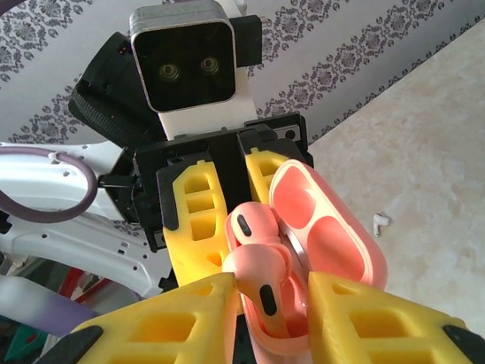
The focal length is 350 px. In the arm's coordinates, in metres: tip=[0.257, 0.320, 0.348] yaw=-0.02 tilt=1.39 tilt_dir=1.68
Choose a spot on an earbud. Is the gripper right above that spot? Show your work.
Earbud: at (252, 220)
Going straight down, the gripper lands at: (274, 289)
Error right in the picture ~ -0.007 m
Error up in the picture ~ 0.027 m
Picture right, in the arm's axes = (cos(yaw), sin(yaw)) = (cos(-0.02), sin(-0.02)) = (1.000, -0.020)
Picture up, in the arm's axes = (-sin(yaw), cos(yaw)) = (0.020, 1.000)
Move = error right * picture right + error up * picture up = -0.007 * (1.000, -0.020) + 0.027 * (0.020, 1.000) = (-0.006, 0.027) m
Target = tip + move = (0.257, 0.320) + (-0.006, 0.027) = (0.251, 0.347) m
Distance to move = sqrt((-0.006)**2 + 0.027**2) = 0.028 m
Lined up (within 0.02 m)? 0.028 >= 0.02, so no
